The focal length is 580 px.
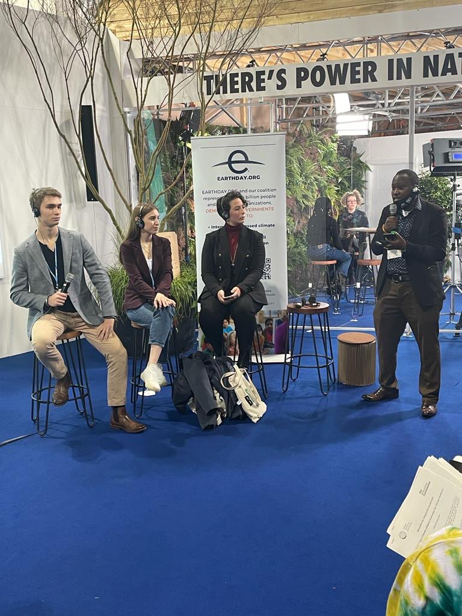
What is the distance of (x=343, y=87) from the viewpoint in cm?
549

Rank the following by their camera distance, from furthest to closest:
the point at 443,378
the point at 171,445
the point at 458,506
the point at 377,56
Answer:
the point at 377,56, the point at 443,378, the point at 171,445, the point at 458,506

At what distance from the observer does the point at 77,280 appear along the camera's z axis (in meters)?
3.59

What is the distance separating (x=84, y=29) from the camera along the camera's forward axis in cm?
584

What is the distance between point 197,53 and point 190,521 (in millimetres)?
5040

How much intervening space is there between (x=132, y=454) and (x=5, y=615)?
1321 millimetres

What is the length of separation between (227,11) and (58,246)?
146 inches

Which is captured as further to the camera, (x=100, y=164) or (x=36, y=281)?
(x=100, y=164)

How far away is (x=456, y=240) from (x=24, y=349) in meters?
4.37

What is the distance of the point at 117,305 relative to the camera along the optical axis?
5.39 metres

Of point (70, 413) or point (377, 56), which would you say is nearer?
point (70, 413)

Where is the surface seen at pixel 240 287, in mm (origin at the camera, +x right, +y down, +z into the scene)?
(70, -143, 4137)

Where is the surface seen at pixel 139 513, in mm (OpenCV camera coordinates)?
(-417, 933, 2656)

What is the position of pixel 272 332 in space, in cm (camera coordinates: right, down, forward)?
(36, 21, 508)

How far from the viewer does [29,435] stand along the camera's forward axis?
360 centimetres

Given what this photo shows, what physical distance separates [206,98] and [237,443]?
399 cm

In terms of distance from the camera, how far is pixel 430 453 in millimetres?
3156

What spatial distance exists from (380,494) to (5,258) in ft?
13.7

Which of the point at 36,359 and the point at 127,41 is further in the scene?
the point at 127,41

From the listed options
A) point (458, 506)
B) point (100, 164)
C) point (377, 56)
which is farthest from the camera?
point (100, 164)

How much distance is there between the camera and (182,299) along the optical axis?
5.39 m

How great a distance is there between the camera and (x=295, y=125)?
5664 millimetres

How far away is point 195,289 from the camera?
560 centimetres
